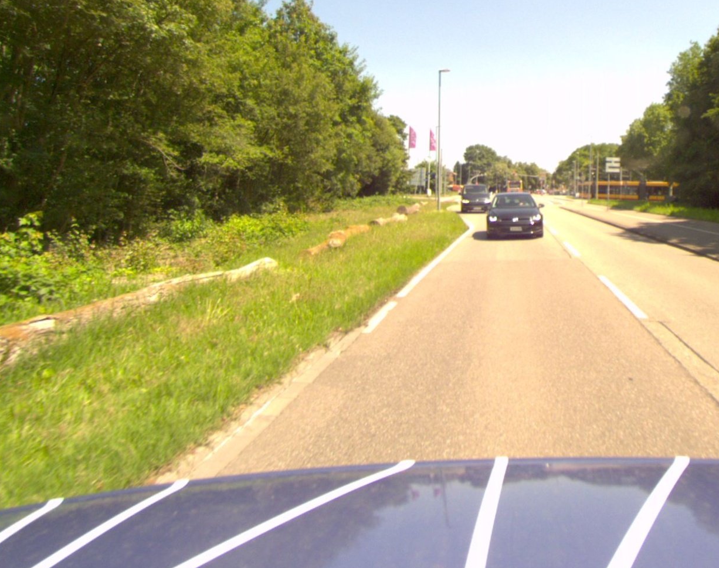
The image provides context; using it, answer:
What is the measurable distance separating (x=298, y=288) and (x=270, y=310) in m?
1.59

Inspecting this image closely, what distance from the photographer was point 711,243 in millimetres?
13433

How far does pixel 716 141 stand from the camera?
34949 mm

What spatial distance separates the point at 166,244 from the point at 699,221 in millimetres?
20471

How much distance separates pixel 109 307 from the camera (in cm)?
679

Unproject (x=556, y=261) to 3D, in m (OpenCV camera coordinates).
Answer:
(4.28, -0.41, 11.06)

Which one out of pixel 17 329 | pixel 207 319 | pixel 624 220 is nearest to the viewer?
pixel 17 329

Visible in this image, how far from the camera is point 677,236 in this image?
15.6 m

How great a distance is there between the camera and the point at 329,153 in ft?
77.4

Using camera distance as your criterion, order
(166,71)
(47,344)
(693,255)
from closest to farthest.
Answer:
(47,344) → (693,255) → (166,71)

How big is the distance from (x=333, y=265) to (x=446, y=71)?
2148 cm

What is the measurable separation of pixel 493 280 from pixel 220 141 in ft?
36.7

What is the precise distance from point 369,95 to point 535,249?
20828 mm

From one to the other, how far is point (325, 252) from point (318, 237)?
462 centimetres

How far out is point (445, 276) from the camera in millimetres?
10347

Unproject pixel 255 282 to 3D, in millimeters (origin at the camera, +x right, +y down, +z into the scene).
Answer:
(-1415, -75, 8777)

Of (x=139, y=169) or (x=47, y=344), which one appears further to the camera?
(x=139, y=169)

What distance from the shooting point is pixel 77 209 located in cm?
1415

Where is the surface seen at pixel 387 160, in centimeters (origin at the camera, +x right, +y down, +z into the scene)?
(252, -1026, 4473)

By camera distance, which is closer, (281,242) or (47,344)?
(47,344)

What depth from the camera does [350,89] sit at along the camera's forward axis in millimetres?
29784

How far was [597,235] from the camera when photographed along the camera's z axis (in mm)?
17125

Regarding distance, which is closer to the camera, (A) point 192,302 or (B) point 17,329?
(B) point 17,329
